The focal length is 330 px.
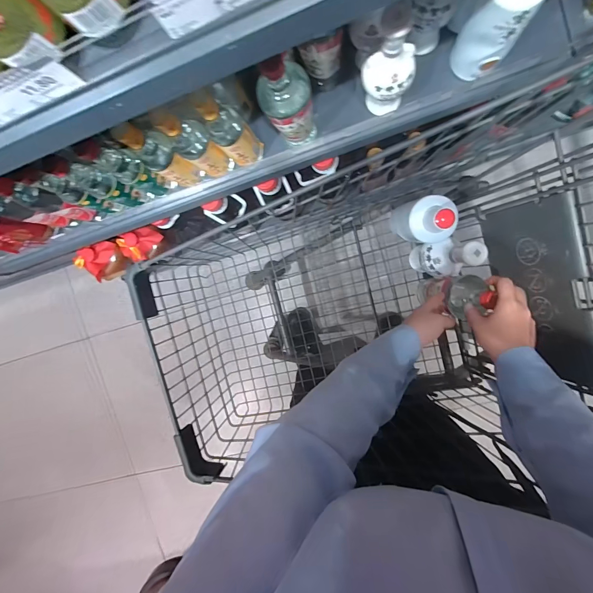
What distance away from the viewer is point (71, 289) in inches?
51.06

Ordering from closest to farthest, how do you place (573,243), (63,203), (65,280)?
(573,243) → (63,203) → (65,280)

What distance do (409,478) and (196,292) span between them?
1.646 ft

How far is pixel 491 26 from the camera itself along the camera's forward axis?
0.44 metres

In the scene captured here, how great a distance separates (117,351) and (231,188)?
1023 millimetres

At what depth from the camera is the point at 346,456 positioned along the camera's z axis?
13.12 inches

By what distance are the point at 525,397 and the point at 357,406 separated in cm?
20.2

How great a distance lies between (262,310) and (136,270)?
29.8cm

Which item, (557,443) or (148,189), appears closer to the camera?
(557,443)

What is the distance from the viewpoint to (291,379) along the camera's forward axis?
75.0 centimetres

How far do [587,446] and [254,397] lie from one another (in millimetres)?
573

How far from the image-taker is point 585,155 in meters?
0.38

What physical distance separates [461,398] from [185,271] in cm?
59.3

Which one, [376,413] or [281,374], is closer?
[376,413]

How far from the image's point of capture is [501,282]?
0.47 m

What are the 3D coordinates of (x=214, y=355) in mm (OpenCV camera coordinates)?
(-171, 123, 692)

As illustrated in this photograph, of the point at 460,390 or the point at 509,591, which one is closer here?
the point at 509,591

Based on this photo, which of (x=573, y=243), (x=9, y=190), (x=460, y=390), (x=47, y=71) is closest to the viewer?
(x=47, y=71)

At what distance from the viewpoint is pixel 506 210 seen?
1.589 feet

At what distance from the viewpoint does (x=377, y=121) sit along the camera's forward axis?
58.1 cm

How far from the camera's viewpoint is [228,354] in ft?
2.40

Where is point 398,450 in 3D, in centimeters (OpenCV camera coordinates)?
(15.9, 23.8, 51.2)

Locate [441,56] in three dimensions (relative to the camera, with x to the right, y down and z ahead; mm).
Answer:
(246, -407, 560)
